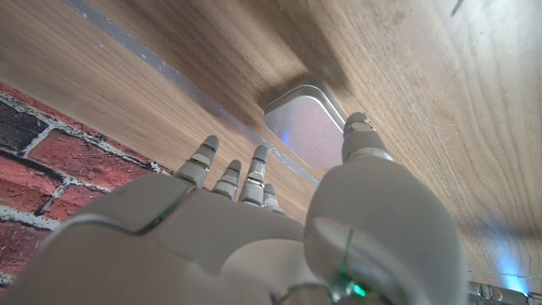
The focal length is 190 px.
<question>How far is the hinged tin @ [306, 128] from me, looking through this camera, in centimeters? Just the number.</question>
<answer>16.9</answer>
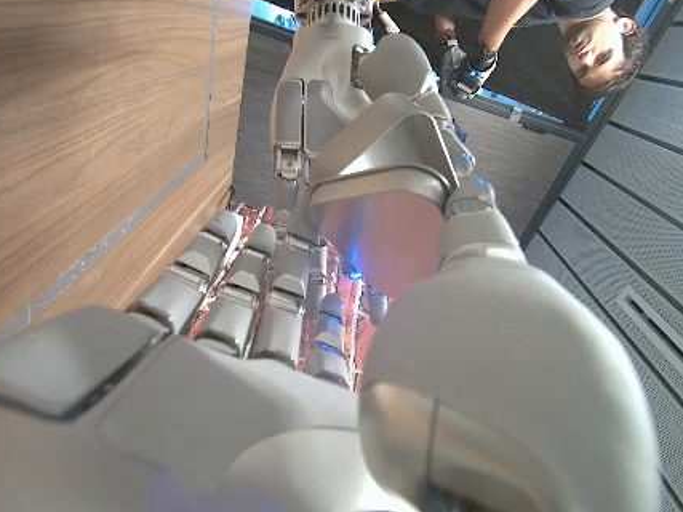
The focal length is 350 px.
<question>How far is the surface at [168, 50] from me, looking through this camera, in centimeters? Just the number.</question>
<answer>44.6</answer>
